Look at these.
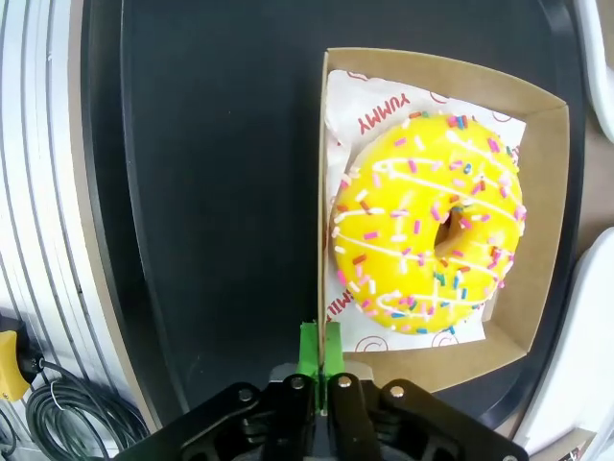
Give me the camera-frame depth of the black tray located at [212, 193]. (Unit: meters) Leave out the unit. 0.142
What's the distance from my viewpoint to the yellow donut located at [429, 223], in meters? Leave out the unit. 0.116
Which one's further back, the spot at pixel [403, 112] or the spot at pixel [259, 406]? spot at pixel [403, 112]
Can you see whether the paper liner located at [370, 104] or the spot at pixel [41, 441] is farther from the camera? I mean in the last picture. spot at pixel [41, 441]
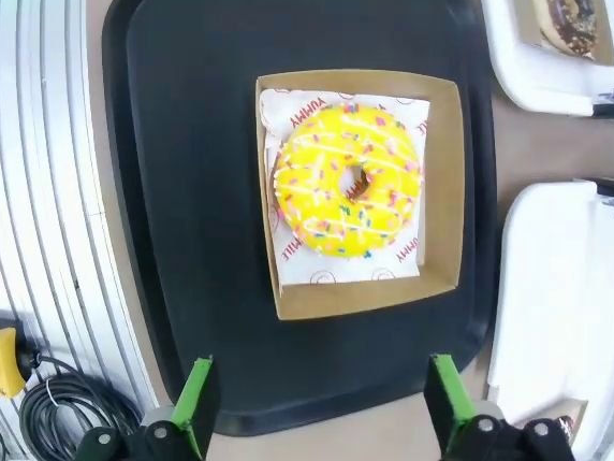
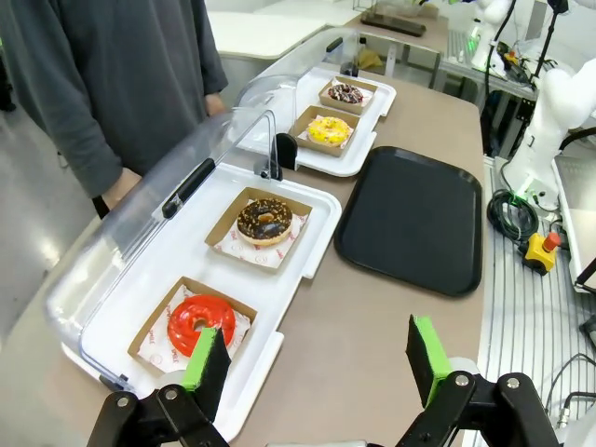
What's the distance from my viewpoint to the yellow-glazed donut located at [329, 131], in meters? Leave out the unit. 0.726
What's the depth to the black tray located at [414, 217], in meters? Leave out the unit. 0.615
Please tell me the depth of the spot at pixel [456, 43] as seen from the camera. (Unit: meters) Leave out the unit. 1.608
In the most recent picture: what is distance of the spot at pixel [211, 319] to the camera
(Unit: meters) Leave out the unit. 0.430
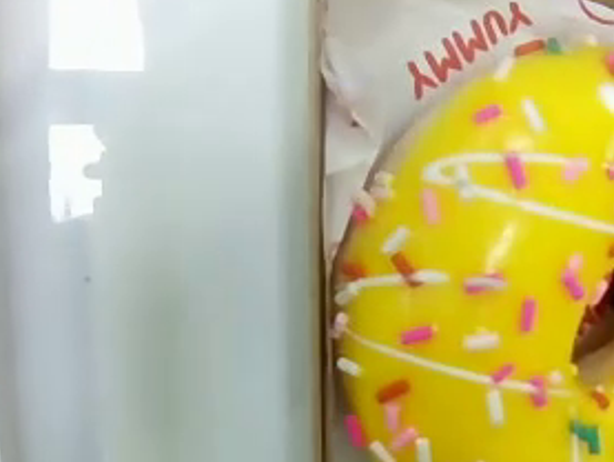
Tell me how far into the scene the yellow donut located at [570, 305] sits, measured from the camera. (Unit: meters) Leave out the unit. 0.114
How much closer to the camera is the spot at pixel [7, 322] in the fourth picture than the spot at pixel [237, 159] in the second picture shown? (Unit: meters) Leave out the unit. 0.115
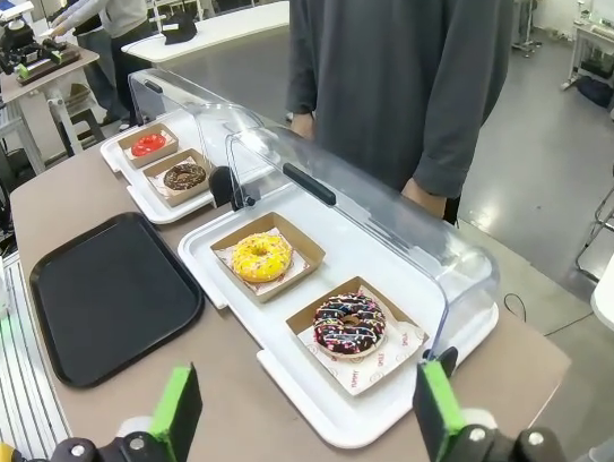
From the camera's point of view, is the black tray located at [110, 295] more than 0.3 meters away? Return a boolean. True
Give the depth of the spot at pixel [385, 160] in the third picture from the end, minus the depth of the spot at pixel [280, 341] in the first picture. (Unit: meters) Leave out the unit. 0.553
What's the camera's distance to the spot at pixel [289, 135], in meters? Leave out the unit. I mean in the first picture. 0.141
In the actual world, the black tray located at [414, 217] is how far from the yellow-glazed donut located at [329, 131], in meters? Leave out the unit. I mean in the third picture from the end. 0.270
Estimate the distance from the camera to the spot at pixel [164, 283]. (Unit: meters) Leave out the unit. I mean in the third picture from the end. 0.497
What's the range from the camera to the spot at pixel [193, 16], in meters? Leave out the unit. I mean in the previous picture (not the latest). 0.127
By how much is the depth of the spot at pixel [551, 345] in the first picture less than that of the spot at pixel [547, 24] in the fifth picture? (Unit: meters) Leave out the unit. 4.008
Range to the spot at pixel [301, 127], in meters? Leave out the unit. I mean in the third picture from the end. 0.756
